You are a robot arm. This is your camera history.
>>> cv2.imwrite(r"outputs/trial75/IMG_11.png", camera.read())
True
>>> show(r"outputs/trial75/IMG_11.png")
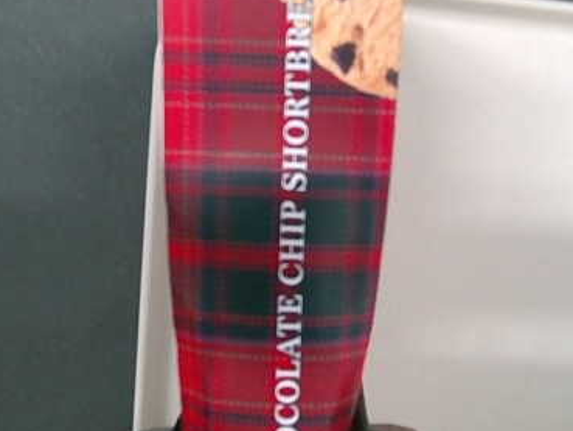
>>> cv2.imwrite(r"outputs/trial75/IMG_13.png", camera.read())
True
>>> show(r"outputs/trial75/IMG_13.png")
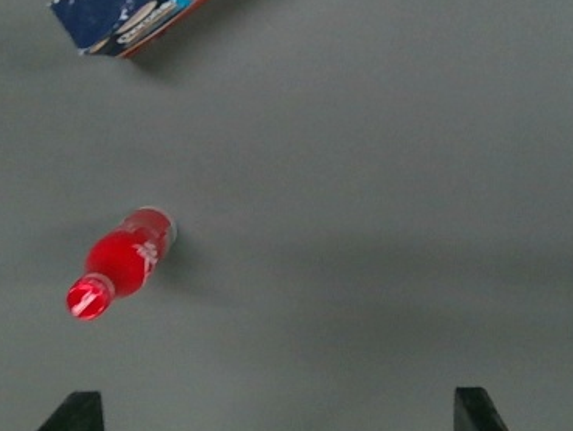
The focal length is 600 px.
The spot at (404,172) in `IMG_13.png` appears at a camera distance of 0.570m.
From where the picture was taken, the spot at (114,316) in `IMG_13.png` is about 0.614m away.
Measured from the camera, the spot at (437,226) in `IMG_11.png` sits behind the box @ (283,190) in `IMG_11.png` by 0.127m.
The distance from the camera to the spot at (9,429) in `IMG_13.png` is 0.645m.
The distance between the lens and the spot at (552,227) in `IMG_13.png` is 0.581m.
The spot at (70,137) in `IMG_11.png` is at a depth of 0.219m.
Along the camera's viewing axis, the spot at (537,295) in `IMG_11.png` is 0.228m out.
